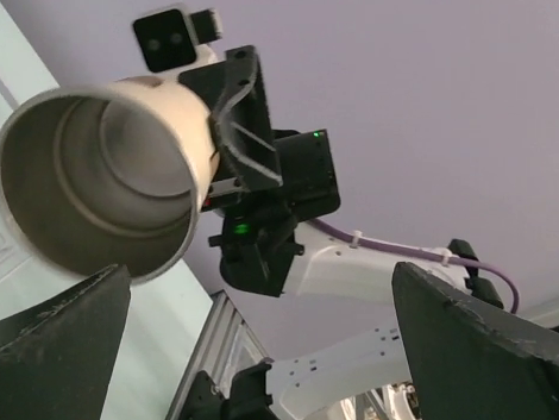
What distance is the spot at [291, 338] from the camera at, in mm? Tell me briefly. -> The depth is 940 mm.
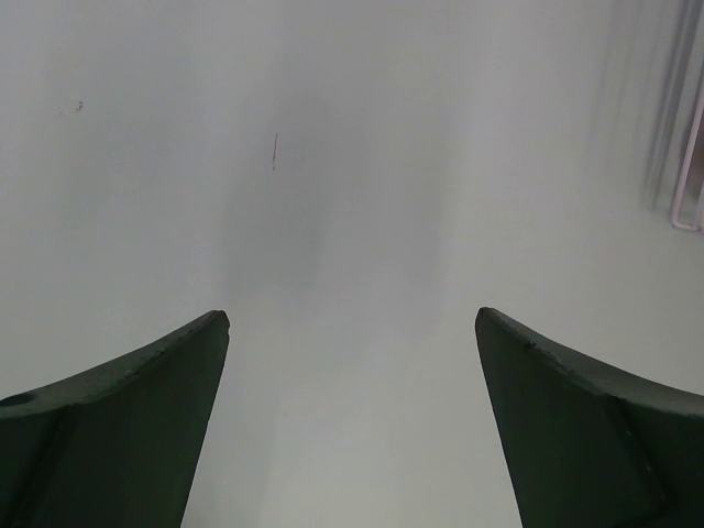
What distance is the spot at [161, 502] from the camera at, in mm? Tell me briefly. -> The depth is 99 mm.
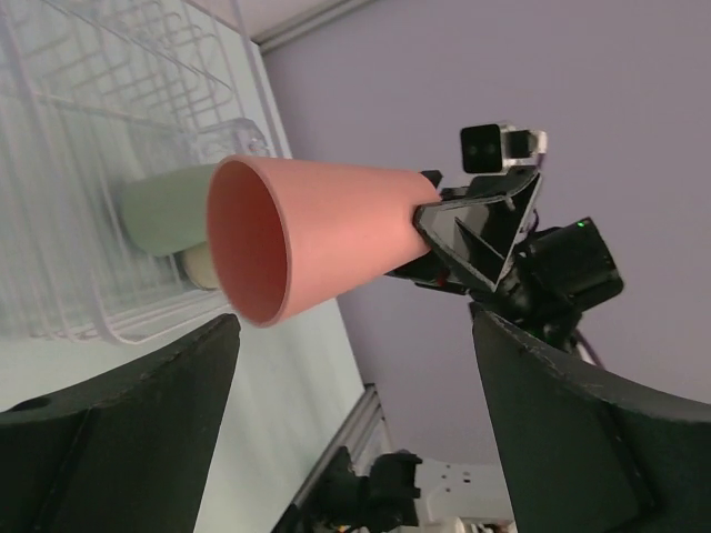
What distance is the spot at [76, 370] from the camera at, in mm? Tell me briefly. -> The depth is 341 mm.
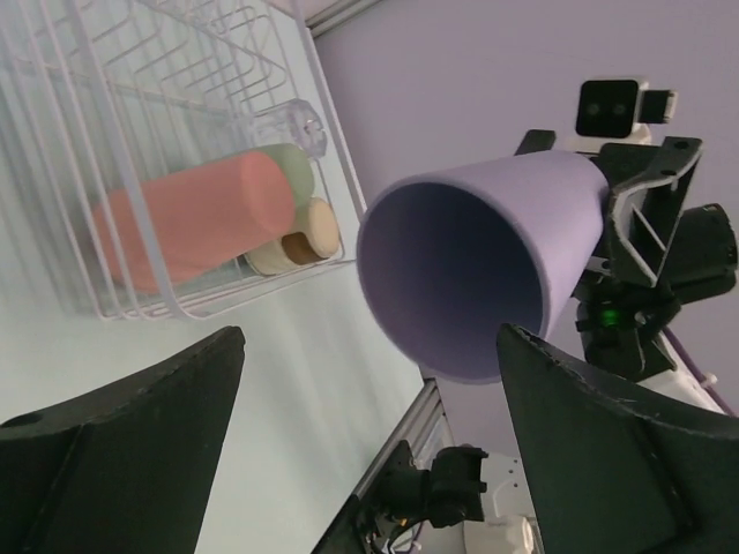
What distance is the spot at [381, 233] from the camera at, in mm? Tell me briefly. -> The depth is 200 mm.
